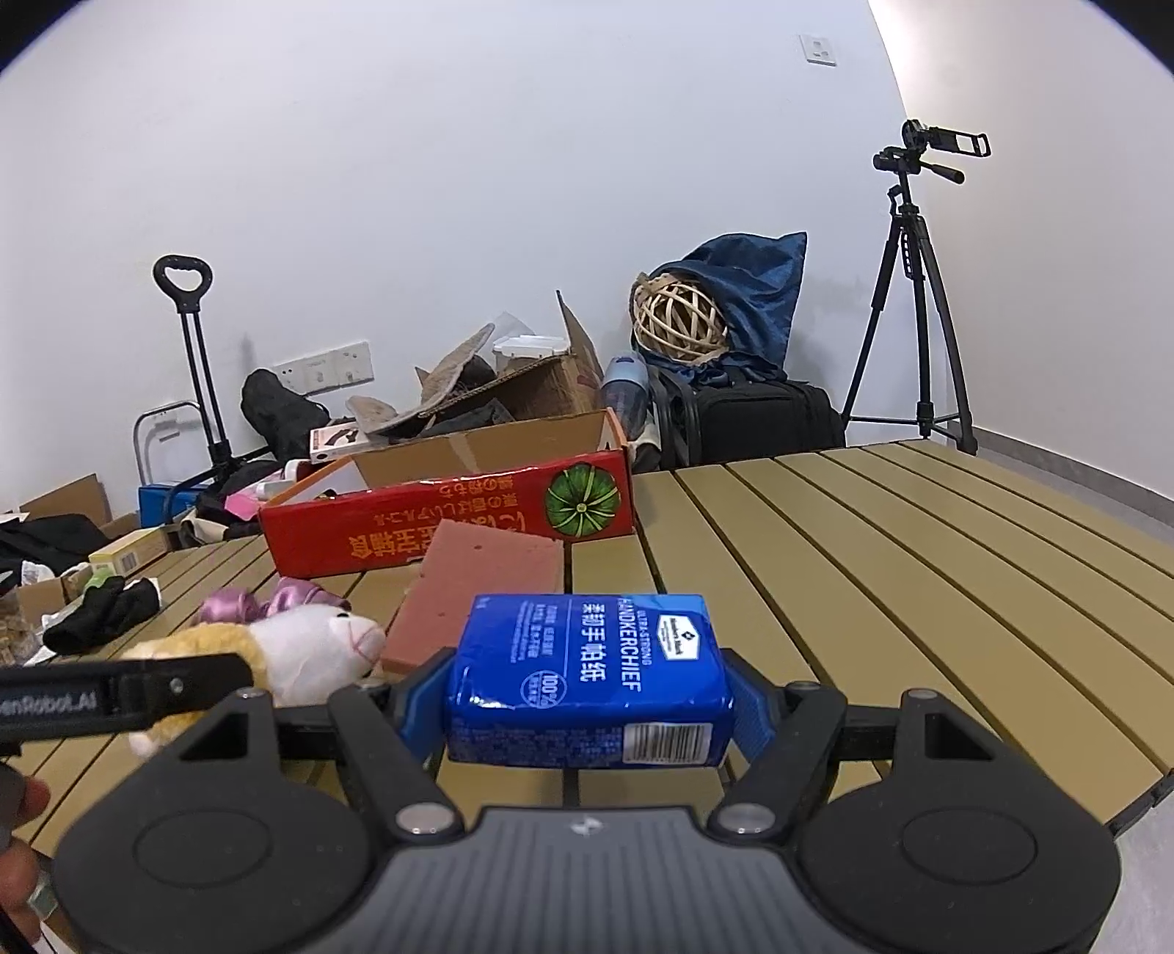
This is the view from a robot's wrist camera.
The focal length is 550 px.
(1) open gripper how much for the blue box @ (577,680)? No need to be exact.
Solution: 6cm
(2) Is the purple cloth or the blue box @ (577,680) the nearer one?
Solution: The blue box
(3) Please report the distance between the lens and the red box @ (556,478). No need to be exact.
Solution: 42cm
